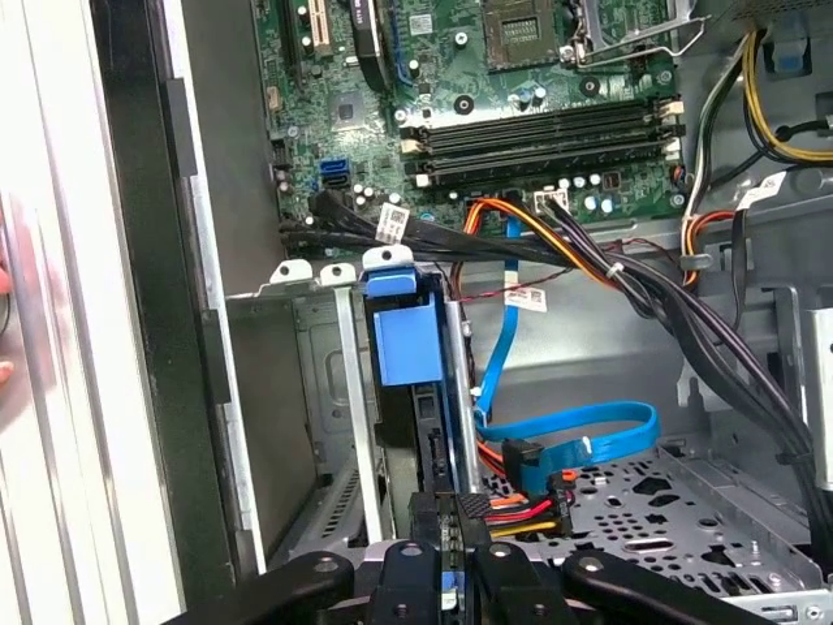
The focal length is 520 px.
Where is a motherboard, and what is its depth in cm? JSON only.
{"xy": [426, 107], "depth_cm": 31.2}
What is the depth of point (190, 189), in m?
0.169
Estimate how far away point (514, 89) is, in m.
0.308
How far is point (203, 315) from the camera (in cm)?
17.1
